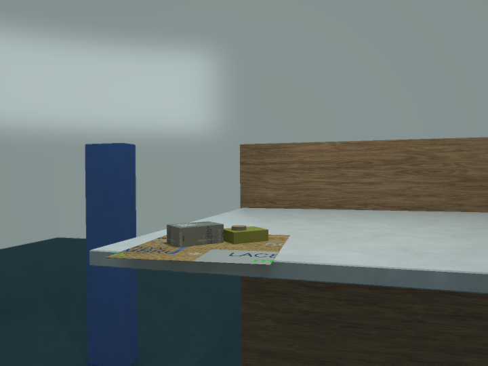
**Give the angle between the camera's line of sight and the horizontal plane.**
1°.

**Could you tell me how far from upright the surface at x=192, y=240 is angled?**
0°.

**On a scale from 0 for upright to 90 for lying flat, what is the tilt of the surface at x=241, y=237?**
0°.

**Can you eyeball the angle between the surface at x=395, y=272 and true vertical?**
0°.

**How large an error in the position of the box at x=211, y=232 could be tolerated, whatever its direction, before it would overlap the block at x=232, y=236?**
9 mm.

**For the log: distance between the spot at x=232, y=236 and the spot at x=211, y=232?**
43 mm.

